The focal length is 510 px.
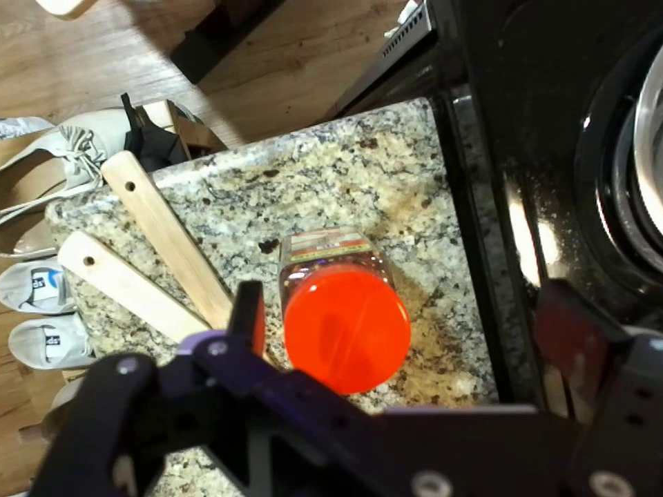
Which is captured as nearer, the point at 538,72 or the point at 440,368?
the point at 538,72

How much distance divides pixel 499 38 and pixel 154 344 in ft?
0.982

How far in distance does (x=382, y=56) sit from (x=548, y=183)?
237 mm

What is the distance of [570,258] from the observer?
0.321 m

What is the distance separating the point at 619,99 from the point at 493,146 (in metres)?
0.077

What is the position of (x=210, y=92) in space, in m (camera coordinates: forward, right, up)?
(1.127, -0.271, 0.350)

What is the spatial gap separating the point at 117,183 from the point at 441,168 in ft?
0.729

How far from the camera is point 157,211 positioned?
1.104ft

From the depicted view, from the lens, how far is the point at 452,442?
89mm

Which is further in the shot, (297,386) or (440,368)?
(440,368)

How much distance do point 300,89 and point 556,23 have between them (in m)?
0.908

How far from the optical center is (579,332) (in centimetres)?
13.9

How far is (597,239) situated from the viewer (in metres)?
0.319

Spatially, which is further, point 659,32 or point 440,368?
point 440,368

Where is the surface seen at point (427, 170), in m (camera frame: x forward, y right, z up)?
(0.358, 0.067, 0.054)

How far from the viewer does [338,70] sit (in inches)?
45.26

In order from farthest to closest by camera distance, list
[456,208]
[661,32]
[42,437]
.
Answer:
[42,437] → [456,208] → [661,32]

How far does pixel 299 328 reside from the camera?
217 mm

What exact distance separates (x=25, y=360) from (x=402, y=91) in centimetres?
64.8

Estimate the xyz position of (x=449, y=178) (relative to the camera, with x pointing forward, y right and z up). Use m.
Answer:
(0.370, 0.084, 0.051)

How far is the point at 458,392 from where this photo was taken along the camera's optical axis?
0.388m

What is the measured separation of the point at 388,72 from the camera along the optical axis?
481 millimetres

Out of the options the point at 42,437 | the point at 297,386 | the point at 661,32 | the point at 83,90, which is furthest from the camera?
the point at 83,90
